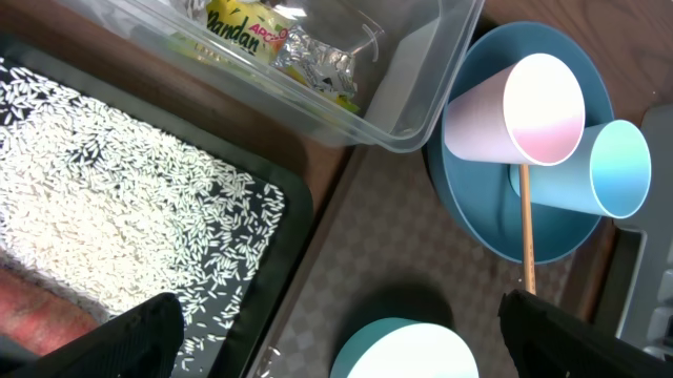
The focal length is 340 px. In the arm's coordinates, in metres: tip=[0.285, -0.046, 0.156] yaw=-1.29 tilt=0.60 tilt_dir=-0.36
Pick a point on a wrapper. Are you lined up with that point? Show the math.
Wrapper: at (247, 37)
Going straight down, the gripper lands at: (251, 238)
Gap right in the picture ~ -0.006 m
Gap up in the picture ~ 0.140 m
Picture right, in the arm's axes = (cos(yaw), sin(yaw)) = (cos(-1.29), sin(-1.29)) = (0.277, -0.961)
Picture up, in the arm's axes = (-sin(yaw), cos(yaw)) = (0.961, 0.277)
Move = gap right * picture right + gap up * picture up = -0.006 * (0.277, -0.961) + 0.140 * (0.961, 0.277) = (0.133, 0.045) m
Goal = tip + move = (0.285, -0.046) + (0.133, 0.045) = (0.418, -0.001) m
Distance to move = sqrt(0.133**2 + 0.045**2) = 0.140 m
Lined up (within 0.02 m)? 0.140 >= 0.02, so no
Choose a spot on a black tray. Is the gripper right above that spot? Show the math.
Black tray: at (276, 252)
Going straight down, the gripper lands at: (251, 238)
Gap right in the picture ~ 0.019 m
Gap up in the picture ~ -0.011 m
Picture right, in the arm's axes = (cos(yaw), sin(yaw)) = (cos(-1.29), sin(-1.29)) = (0.277, -0.961)
Picture up, in the arm's axes = (-sin(yaw), cos(yaw)) = (0.961, 0.277)
Move = gap right * picture right + gap up * picture up = 0.019 * (0.277, -0.961) + (-0.011) * (0.961, 0.277) = (-0.005, -0.021) m
Goal = tip + move = (0.285, -0.046) + (-0.005, -0.021) = (0.280, -0.067) m
Distance to move = sqrt((-0.005)**2 + (-0.021)**2) = 0.022 m
Lined up (within 0.02 m)? 0.022 >= 0.02, so no
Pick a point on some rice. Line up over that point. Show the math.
Rice: at (106, 189)
Going straight down, the gripper lands at: (251, 238)
Gap right in the picture ~ -0.089 m
Gap up in the picture ~ 0.034 m
Picture right, in the arm's axes = (cos(yaw), sin(yaw)) = (cos(-1.29), sin(-1.29)) = (0.277, -0.961)
Picture up, in the arm's axes = (-sin(yaw), cos(yaw)) = (0.961, 0.277)
Move = gap right * picture right + gap up * picture up = -0.089 * (0.277, -0.961) + 0.034 * (0.961, 0.277) = (0.008, 0.095) m
Goal = tip + move = (0.285, -0.046) + (0.008, 0.095) = (0.293, 0.049) m
Distance to move = sqrt(0.008**2 + 0.095**2) = 0.095 m
Lined up already (within 0.02 m)? 0.095 >= 0.02, so no
